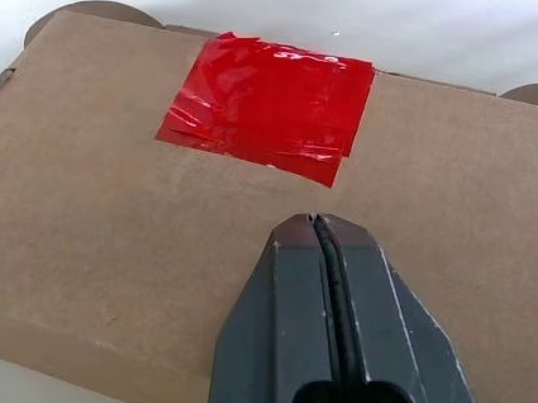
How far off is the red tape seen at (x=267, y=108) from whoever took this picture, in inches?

Depth: 4.7 inches.

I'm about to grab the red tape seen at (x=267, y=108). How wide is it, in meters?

Around 0.044 meters, I'd say.

